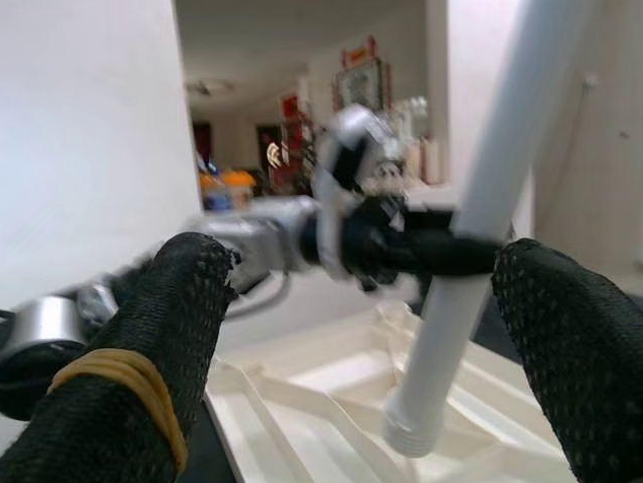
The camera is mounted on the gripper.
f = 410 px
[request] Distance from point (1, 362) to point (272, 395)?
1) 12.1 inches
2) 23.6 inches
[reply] 1
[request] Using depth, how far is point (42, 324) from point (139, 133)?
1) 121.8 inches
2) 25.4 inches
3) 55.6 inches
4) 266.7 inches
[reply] 2
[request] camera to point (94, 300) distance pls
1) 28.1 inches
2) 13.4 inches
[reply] 2
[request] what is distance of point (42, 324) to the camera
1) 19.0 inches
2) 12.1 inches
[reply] 2
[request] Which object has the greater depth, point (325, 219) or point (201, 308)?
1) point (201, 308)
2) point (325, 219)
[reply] 2
